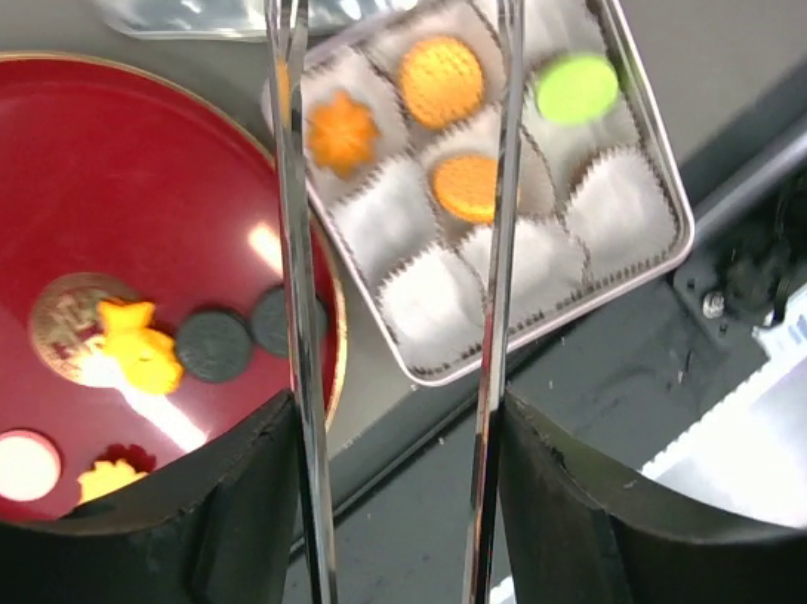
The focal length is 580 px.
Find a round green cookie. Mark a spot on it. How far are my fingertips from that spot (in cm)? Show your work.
Where the fingertips would meet: at (397, 401), depth ≈ 14.9 cm
Round green cookie: at (579, 88), depth ≈ 32.2 cm
Ahead = object depth - fingertip depth = 32.2 - 14.9 = 17.3 cm
Right of the fingertips ≈ 10.3 cm
Down from the fingertips ≈ -15.3 cm
Total distance = √(ahead² + right² + down²) = √(17.3² + 10.3² + (-15.3)²) = 25.3 cm
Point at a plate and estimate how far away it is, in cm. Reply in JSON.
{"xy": [79, 181], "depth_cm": 32.8}
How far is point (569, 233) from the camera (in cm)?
33.6
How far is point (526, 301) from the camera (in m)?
0.350
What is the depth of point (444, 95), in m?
0.324
